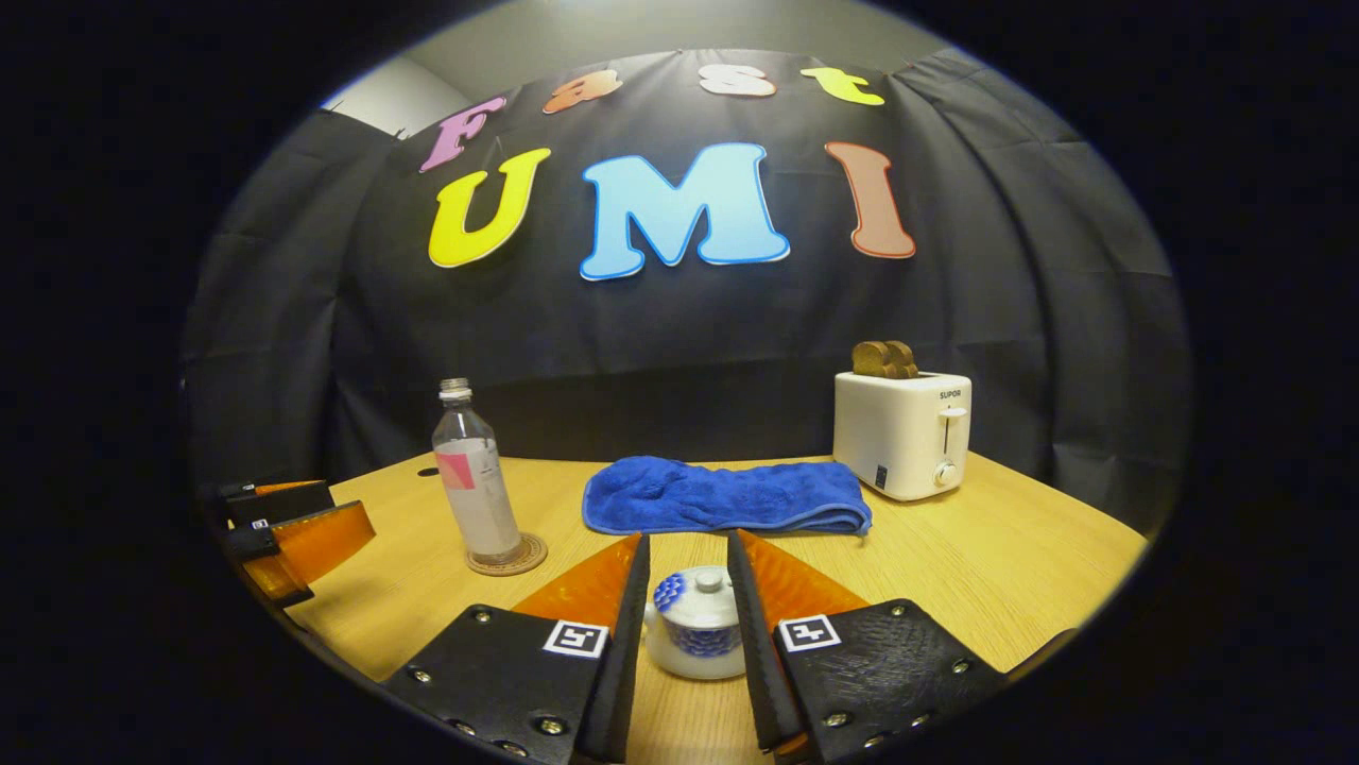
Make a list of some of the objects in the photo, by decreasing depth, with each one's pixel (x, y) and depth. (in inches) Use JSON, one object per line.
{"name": "yellow letter", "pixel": [450, 245], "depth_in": 23.0}
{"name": "blue letter", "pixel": [723, 180], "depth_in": 21.6}
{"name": "orange letter", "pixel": [879, 232], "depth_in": 21.4}
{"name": "blue towel", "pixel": [647, 494], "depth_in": 15.4}
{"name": "white toaster", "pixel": [906, 439], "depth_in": 12.5}
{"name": "clear plastic bottle", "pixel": [465, 448], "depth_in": 9.2}
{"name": "white blue porcelain teapot", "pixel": [691, 619], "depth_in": 4.3}

